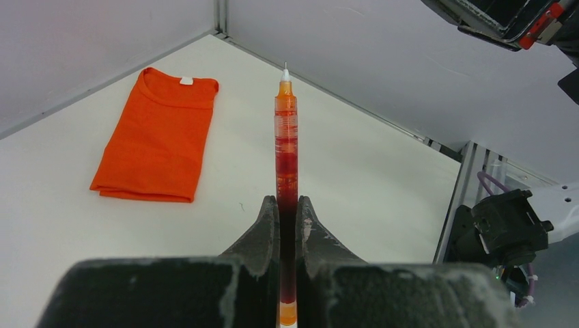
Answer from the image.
**Give me the depth of the point at (266, 124). [cm] No need to be exact. Format: JSON**
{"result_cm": 61}

**Which is nearer in depth, the point at (37, 169) or the point at (122, 82)? Format: JSON**
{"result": "point at (37, 169)"}

**The point at (315, 146) or the point at (154, 218): which one is farther away from the camera? Format: JSON**
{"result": "point at (315, 146)"}

